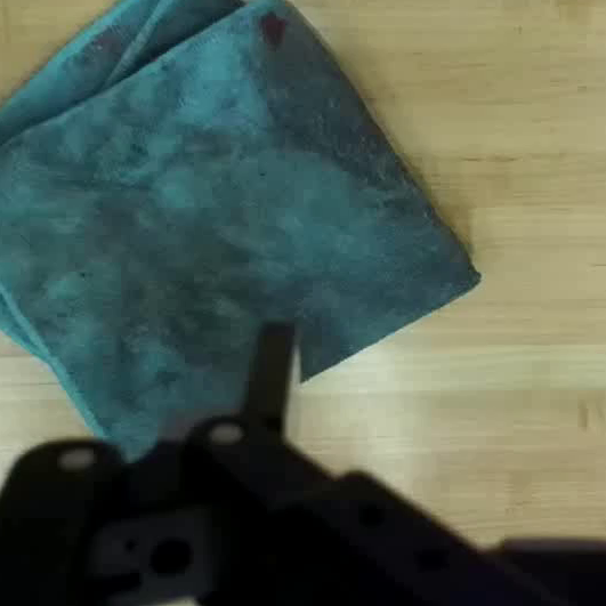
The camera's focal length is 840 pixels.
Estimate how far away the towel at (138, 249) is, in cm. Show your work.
Real size ≈ 21.1 cm
Edge pixels: (11, 337), (359, 98)
Apparent size = √((359 − 11)² + (337 − 98)²) = 422 px
Distance from the camera = focal length × real size ÷ apparent size = 840 × 21.1 ÷ 422 = 42.0 cm
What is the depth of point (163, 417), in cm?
42.9
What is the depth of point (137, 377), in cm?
42.3
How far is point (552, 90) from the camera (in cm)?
41.3
